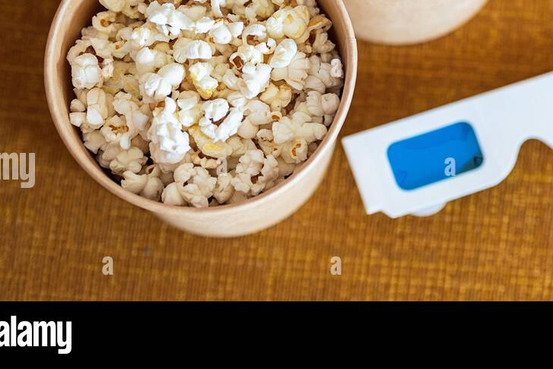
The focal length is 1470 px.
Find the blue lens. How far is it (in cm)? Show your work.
Location: (434, 155)
Opposite edges: (392, 168), (478, 141)
Size in pixels = sqrt((478 - 392)^2 + (168 - 141)^2) = 90 px
True size: about 3.5 cm
Distance = focal length * true size / size in pixels = 1470 * 3.5 / 90 = 57.2 cm
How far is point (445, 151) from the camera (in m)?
0.58
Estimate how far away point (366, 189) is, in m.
0.57
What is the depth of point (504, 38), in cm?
60.0
